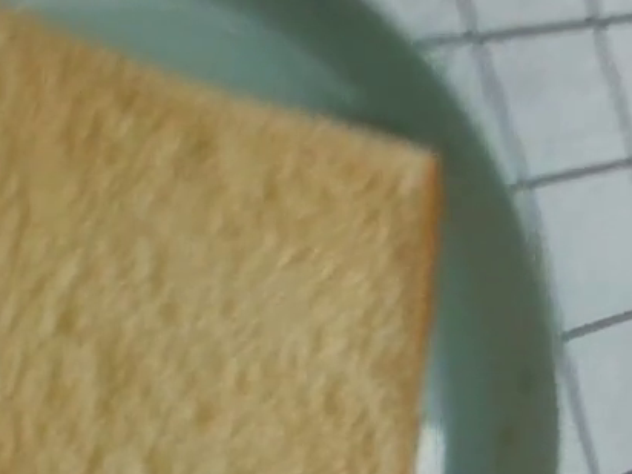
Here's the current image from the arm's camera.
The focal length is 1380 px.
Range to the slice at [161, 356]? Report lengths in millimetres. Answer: 249
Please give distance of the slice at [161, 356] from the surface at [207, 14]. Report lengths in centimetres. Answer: 8.2
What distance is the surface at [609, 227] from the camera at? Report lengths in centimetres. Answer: 38.1
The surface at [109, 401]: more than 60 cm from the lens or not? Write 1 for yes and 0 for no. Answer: 0
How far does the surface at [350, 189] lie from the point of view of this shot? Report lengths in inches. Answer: 11.3
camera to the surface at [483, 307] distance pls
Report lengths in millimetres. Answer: 321
